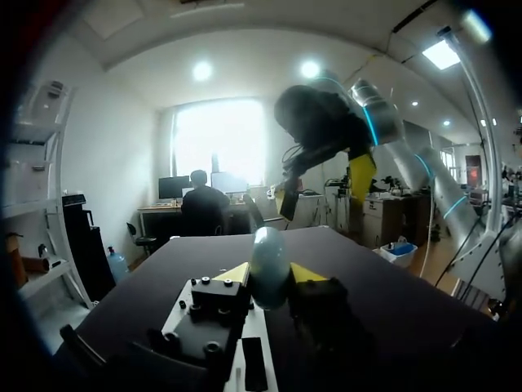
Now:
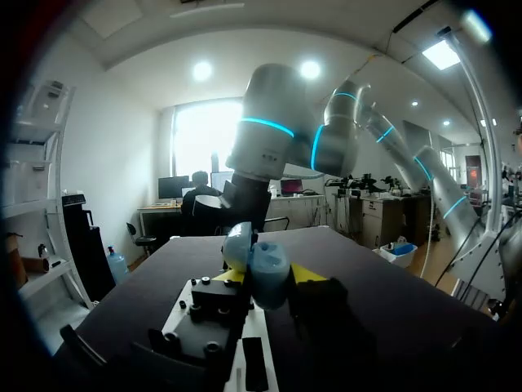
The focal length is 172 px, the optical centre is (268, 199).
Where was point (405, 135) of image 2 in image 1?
[405, 134]
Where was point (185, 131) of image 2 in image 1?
[185, 131]
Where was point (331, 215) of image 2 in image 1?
[331, 215]
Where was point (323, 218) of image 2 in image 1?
[323, 218]
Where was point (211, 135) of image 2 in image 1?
[211, 136]
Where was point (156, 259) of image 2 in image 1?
[156, 259]
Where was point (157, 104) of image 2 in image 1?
[157, 104]
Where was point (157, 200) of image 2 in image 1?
[157, 200]
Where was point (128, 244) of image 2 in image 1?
[128, 244]
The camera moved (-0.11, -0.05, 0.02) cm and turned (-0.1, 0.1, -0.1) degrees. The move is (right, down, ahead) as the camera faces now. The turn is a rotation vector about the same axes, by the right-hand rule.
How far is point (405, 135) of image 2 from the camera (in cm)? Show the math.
Same point in image 1: (405, 134)
Lens distortion: too large to triangulate
Estimated depth ≈ 278.1 cm
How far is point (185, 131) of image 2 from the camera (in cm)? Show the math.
Same point in image 1: (185, 131)
Lens distortion: too large to triangulate
Estimated depth ≈ 264.4 cm
